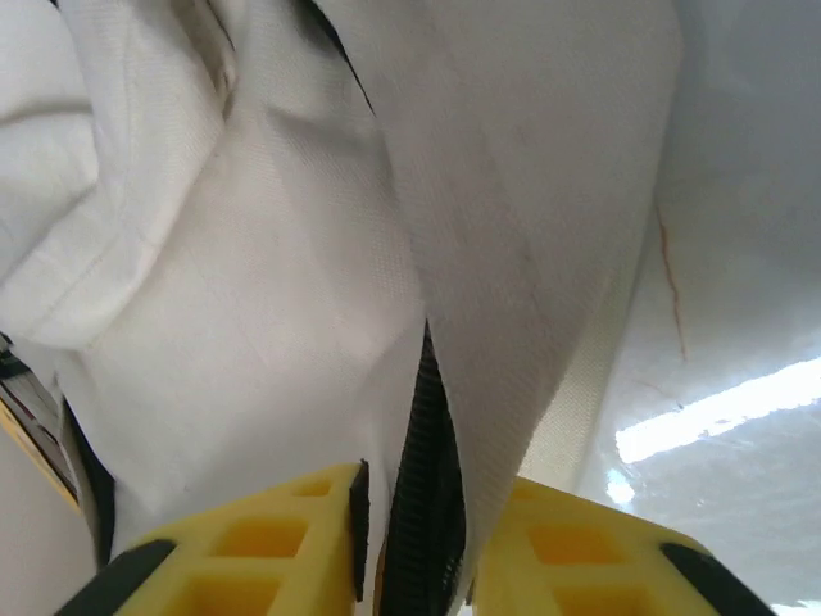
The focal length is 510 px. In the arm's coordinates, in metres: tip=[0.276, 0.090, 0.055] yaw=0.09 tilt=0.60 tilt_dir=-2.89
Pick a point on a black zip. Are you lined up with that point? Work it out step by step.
Black zip: pixel (421, 436)
Going straight down, the gripper lands at: (513, 368)
Offset right in the image ≈ 0.004 m
Offset up in the image ≈ 0.019 m (measured parallel to the ground, though from here the point appears below the landing spot)
Image right, in the arm's axes = (cos(yaw), sin(yaw)) = (cos(0.09), sin(0.09)) = (0.996, 0.090)
Image up, in the arm's axes = (-sin(yaw), cos(yaw)) = (-0.090, 0.996)
Move = offset right × image right + offset up × image up = 0.004 × (0.996, 0.090) + 0.019 × (-0.090, 0.996) = (0.002, 0.019) m
Target = tip + move = (0.276, 0.090) + (0.002, 0.019) = (0.278, 0.109) m
Distance to move = √(0.002² + 0.019²) = 0.019 m
Lined up (within 0.02 m)? 0.019 < 0.02, so yes
